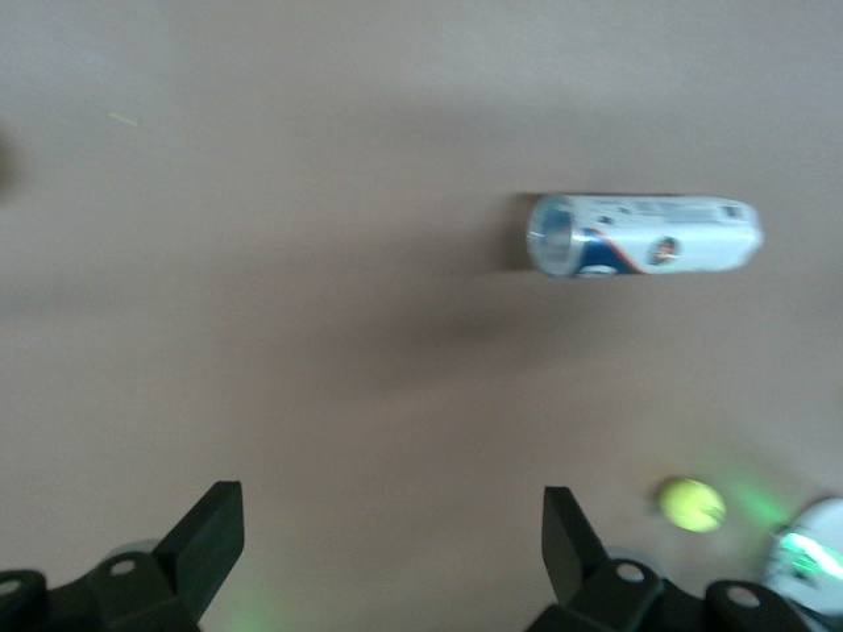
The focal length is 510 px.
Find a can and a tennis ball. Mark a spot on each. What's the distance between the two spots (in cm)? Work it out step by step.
Can: pixel (581, 236), depth ≈ 42.9 cm
Tennis ball: pixel (692, 506), depth ≈ 67.1 cm
Offset across the image ≈ 38.7 cm
Depth offset = 67.1 - 42.9 = 24.2 cm
Straight-line distance = √(offset across the image² + depth offset²) = √(38.7² + 24.2²) = 45.6 cm
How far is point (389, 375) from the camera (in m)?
0.51
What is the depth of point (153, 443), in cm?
46.1
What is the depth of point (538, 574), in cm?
71.2
